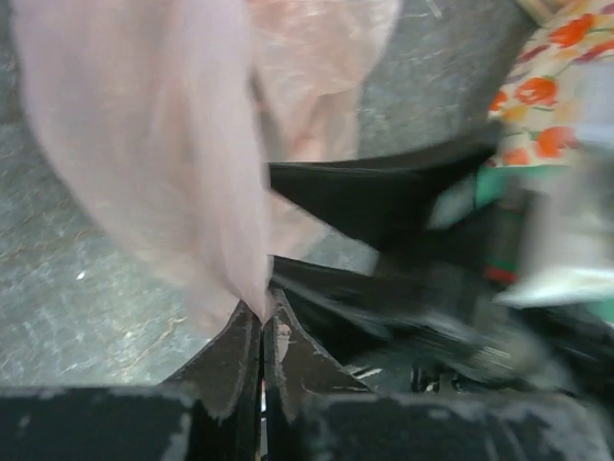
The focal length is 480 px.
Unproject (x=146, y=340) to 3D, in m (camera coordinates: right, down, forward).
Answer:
(-0.122, 0.084, 0.350)

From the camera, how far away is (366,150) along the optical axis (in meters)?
0.470

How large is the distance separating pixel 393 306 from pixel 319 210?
95mm

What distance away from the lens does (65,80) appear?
279 mm

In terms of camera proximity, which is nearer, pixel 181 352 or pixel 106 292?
pixel 106 292

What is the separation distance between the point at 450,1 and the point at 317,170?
0.380 meters

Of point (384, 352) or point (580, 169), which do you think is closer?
point (580, 169)

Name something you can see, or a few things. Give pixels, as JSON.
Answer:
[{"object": "pale-pink trash bag", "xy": [148, 138]}]

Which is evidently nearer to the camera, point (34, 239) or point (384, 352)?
point (384, 352)

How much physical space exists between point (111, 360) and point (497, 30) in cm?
55.0

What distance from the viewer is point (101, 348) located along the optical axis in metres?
0.328

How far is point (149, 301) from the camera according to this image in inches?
13.66

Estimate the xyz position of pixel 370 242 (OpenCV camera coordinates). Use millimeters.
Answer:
(33, 6, 258)

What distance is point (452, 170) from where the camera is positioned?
210 mm

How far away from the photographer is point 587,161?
0.144 metres

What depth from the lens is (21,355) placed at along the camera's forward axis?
0.963 ft

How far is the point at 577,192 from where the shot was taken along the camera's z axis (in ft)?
0.500

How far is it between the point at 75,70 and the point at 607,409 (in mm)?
319
